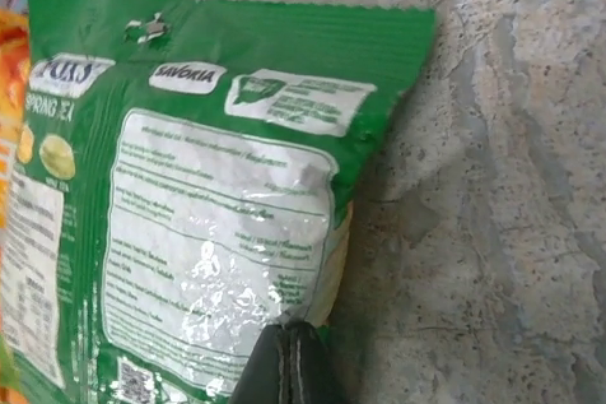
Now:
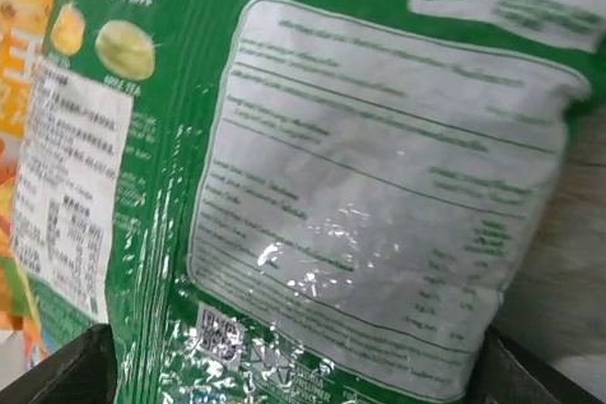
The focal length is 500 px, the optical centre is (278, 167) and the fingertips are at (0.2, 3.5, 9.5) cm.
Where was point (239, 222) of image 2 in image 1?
[132, 287]
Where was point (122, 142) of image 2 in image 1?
[59, 229]
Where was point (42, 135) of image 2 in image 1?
[11, 228]
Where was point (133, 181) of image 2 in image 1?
[67, 261]
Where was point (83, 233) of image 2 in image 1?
[40, 308]
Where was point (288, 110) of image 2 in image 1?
[149, 195]
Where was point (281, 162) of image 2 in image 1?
[152, 236]
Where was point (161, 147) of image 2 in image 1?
[79, 230]
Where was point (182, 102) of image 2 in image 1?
[90, 194]
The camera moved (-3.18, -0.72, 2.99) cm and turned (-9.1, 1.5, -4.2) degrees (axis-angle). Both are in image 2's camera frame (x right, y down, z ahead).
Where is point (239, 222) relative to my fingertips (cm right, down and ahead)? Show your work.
Same point in image 1: (132, 287)
Lens distortion: small
Without the rotation = (132, 287) rotated by (9.1, -1.5, 4.2) degrees = (116, 195)
Shift in x = 116 - 239 = -123 px
Pixels from centre = 116 - 278 = -162 px
Depth = (focal length * move right - pixels from centre * move ahead) / shift = (500 * (-3.18) - (-162) * 2.99) / (-123) = (-1590 - (-484.38)) / (-123) = -1105.62 / (-123) = 9.0 cm
Right of the camera = (x - centre x) * depth / focal length = (239 - 278) * 9.0 / 500 = -0.7 cm
Down from the camera = (y - centre y) * depth / focal length = (222 - 167) * 9.0 / 500 = 1.0 cm
From the fingertips = (right, down, depth) - fingertips = (-0.7, 1.0, 9.0) - (0.2, 3.5, 9.5) = (-0.9, -2.5, -0.5) cm
Between the fingers? no
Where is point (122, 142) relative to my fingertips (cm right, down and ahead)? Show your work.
Same point in image 1: (59, 229)
Lens distortion: small
Without the rotation = (59, 229) rotated by (9.1, -1.5, 4.2) degrees = (43, 133)
Shift in x = 43 - 122 = -79 px
Pixels from centre = 43 - 278 = -235 px
Depth = (focal length * move right - pixels from centre * move ahead) / shift = (500 * (-3.18) - (-235) * 2.99) / (-79) = (-1590 - (-702.65)) / (-79) = -887.35 / (-79) = 11.2 cm
Right of the camera = (x - centre x) * depth / focal length = (122 - 278) * 11.2 / 500 = -3.5 cm
Down from the camera = (y - centre y) * depth / focal length = (142 - 167) * 11.2 / 500 = -0.6 cm
From the fingertips = (right, down, depth) - fingertips = (-3.5, -0.6, 11.2) - (0.2, 3.5, 9.5) = (-3.7, -4.1, 1.7) cm
Between the fingers? no
